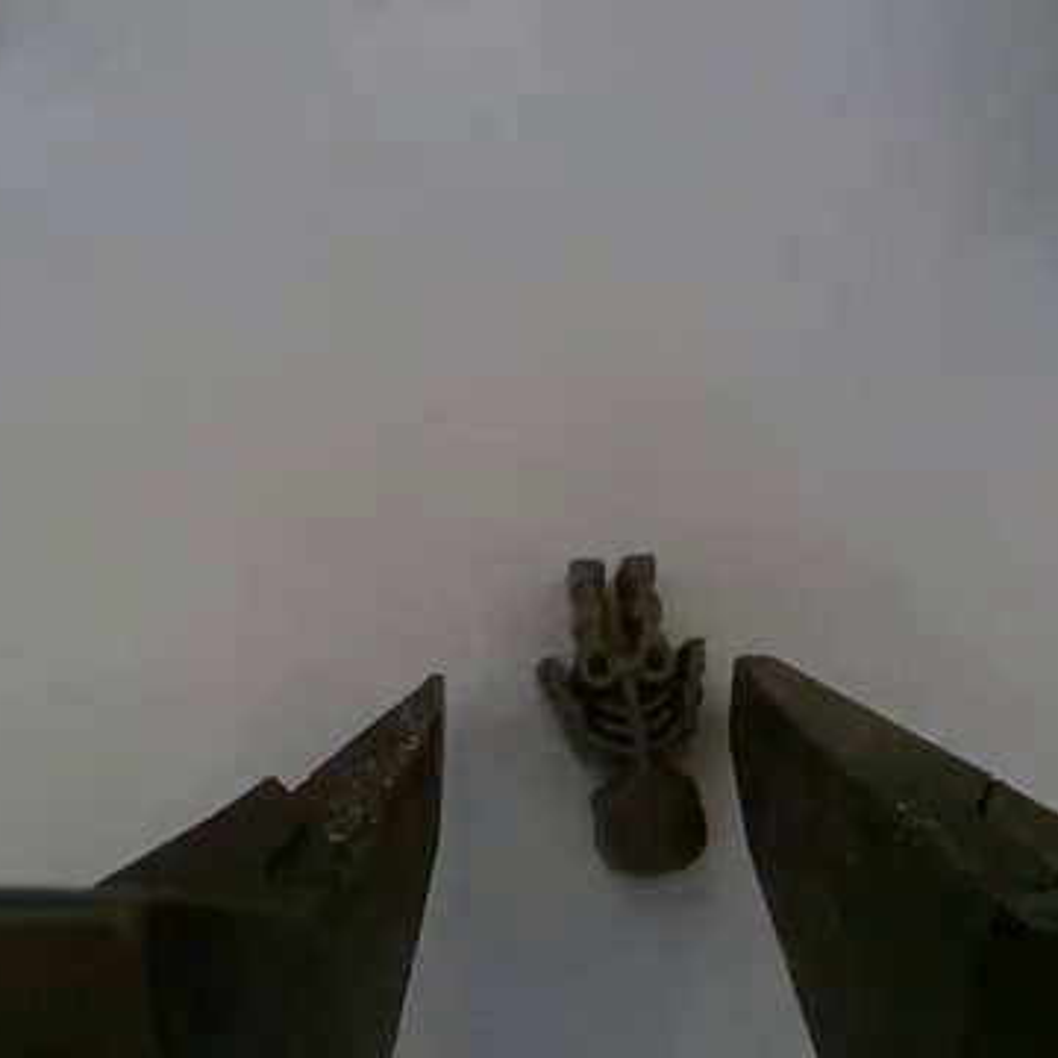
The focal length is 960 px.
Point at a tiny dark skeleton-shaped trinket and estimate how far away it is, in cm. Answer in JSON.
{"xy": [624, 695], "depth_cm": 10.6}
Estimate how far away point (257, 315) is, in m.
0.13
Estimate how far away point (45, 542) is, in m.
0.12
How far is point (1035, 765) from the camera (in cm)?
11.2
